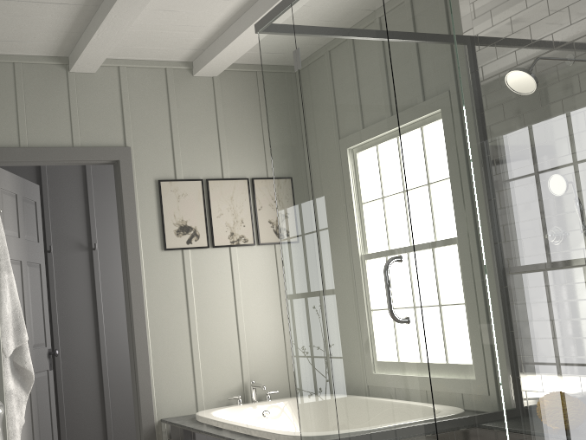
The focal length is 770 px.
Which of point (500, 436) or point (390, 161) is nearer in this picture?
point (500, 436)

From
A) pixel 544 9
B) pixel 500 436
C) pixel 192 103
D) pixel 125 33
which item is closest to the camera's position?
pixel 500 436

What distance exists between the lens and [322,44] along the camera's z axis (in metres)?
3.01

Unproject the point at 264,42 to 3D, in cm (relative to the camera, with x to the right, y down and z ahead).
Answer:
(-13, -79, 342)

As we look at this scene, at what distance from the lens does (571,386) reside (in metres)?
2.39

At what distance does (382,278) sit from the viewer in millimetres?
2733

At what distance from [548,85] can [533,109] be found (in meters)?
0.11

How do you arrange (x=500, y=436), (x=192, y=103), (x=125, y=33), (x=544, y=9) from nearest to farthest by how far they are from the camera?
(x=500, y=436)
(x=544, y=9)
(x=125, y=33)
(x=192, y=103)

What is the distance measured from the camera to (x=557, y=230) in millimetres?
2455

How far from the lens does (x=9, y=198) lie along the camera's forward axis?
466 cm

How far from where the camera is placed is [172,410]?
15.5 feet

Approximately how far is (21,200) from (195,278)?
1.26 metres

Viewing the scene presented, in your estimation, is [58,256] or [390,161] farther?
[58,256]

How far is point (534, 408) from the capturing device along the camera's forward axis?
2.31 metres

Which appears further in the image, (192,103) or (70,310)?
(70,310)

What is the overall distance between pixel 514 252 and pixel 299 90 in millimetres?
1194

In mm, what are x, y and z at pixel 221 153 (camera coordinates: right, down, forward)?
(-484, -447, 5153)

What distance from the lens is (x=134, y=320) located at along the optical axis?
467 centimetres

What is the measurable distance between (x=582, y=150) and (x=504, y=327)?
0.66 metres

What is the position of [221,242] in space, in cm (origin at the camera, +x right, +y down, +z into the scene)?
(-47, 15, 505)

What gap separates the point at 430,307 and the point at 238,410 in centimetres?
253

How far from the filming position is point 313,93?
3078mm

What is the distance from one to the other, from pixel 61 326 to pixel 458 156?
13.7 feet
